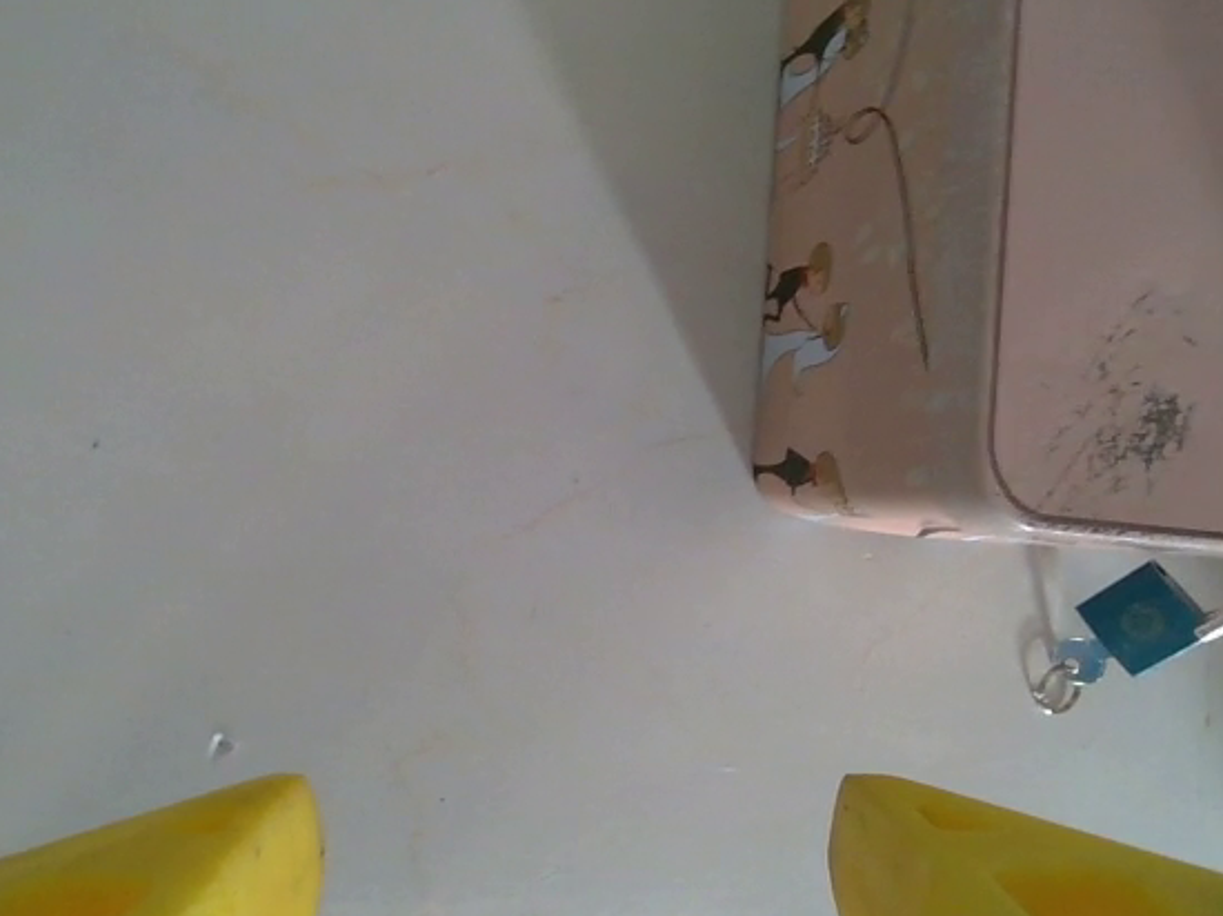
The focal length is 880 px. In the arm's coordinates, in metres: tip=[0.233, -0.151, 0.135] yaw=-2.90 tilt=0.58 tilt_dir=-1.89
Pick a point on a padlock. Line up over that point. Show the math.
Padlock: at (1141, 619)
Where the gripper would land: (411, 660)
Offset right in the image: about 0.201 m
Offset up in the image: about 0.003 m
Image right, in the arm's axes = (cos(yaw), sin(yaw)) = (cos(-2.90), sin(-2.90)) = (-0.971, -0.239)
Image up, in the arm's axes = (-sin(yaw), cos(yaw)) = (0.239, -0.971)
Move = offset right * image right + offset up * image up = 0.201 * (-0.971, -0.239) + 0.003 * (0.239, -0.971) = (-0.194, -0.051) m
Goal = tip + move = (0.233, -0.151) + (-0.194, -0.051) = (0.039, -0.202) m
Distance to move = sqrt((-0.194)^2 + (-0.051)^2) = 0.201 m
Lined up already (within 0.02 m)? 0.201 >= 0.02, so no
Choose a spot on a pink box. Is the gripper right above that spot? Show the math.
Pink box: at (1092, 230)
Where the gripper would land: (411, 660)
Offset right in the image: about 0.107 m
Offset up in the image: about 0.083 m
Image right, in the arm's axes = (cos(yaw), sin(yaw)) = (cos(-2.90), sin(-2.90)) = (-0.971, -0.239)
Image up, in the arm's axes = (-sin(yaw), cos(yaw)) = (0.239, -0.971)
Move = offset right * image right + offset up * image up = 0.107 * (-0.971, -0.239) + 0.083 * (0.239, -0.971) = (-0.084, -0.106) m
Goal = tip + move = (0.233, -0.151) + (-0.084, -0.106) = (0.149, -0.257) m
Distance to move = sqrt((-0.084)^2 + (-0.106)^2) = 0.135 m
Lined up (within 0.02 m)? 0.135 >= 0.02, so no
